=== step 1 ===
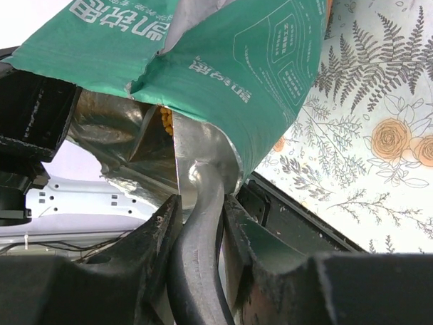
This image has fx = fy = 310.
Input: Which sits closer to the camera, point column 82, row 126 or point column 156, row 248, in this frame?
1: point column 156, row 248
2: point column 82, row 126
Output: 1
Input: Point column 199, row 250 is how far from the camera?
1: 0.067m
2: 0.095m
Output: 2
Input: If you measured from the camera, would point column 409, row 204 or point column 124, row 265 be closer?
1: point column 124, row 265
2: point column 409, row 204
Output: 1
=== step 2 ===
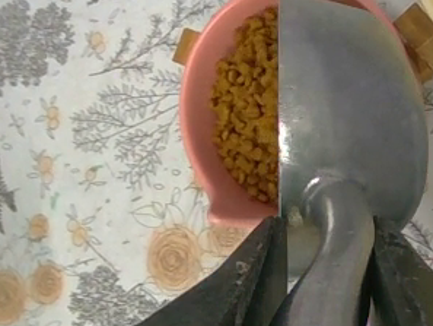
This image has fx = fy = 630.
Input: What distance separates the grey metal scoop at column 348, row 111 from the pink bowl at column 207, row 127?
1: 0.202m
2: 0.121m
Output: 1
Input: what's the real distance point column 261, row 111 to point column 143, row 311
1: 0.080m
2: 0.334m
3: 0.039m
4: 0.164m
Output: 4
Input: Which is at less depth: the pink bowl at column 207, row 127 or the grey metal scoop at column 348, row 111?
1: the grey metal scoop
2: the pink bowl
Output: 1
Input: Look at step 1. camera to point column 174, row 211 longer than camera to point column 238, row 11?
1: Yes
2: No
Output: 2
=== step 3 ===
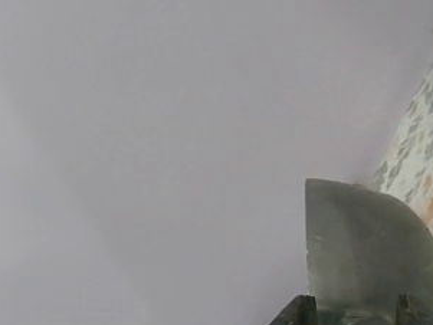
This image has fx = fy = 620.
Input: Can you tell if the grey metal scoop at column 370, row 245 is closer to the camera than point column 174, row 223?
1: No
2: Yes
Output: 2
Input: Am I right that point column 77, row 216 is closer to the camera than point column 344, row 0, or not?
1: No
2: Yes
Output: 1
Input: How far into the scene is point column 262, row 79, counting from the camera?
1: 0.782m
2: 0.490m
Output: 1
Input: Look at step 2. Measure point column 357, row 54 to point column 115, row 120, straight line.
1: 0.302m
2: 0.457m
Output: 1
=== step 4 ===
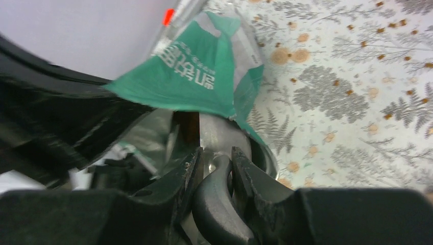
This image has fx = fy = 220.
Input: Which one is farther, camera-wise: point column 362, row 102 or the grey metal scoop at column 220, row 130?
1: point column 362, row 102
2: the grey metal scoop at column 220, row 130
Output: 1
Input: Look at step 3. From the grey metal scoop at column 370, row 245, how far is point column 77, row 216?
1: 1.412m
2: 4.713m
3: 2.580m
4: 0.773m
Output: 4
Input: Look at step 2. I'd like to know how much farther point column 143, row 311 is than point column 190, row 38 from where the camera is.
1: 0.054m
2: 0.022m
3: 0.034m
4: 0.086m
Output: 1
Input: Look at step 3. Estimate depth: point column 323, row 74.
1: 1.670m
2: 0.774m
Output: 2
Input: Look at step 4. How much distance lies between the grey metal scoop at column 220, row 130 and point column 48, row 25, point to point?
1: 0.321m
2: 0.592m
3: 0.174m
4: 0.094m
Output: 2
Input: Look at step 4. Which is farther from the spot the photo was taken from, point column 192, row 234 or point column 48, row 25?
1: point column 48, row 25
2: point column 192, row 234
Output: 1
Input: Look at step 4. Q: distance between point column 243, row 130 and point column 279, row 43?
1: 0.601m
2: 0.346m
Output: 2
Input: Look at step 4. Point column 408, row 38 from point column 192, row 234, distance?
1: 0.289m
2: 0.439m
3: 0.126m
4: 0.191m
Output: 2
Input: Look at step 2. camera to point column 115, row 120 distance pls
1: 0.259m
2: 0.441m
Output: 2
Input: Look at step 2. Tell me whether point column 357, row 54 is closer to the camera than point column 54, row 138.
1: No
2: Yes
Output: 2
